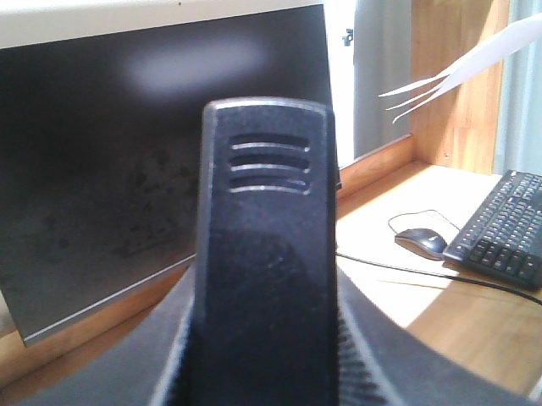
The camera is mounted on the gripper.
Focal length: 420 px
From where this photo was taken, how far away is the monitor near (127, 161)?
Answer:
505 mm
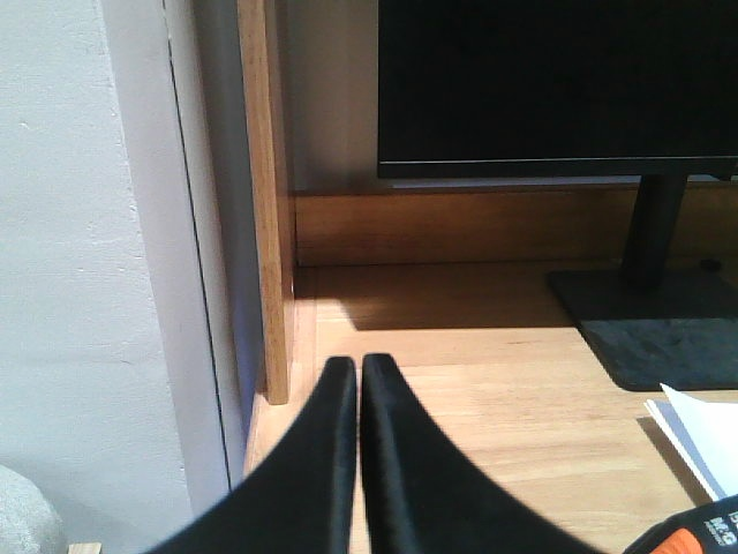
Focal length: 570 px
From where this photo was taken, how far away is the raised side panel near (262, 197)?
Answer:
351 mm
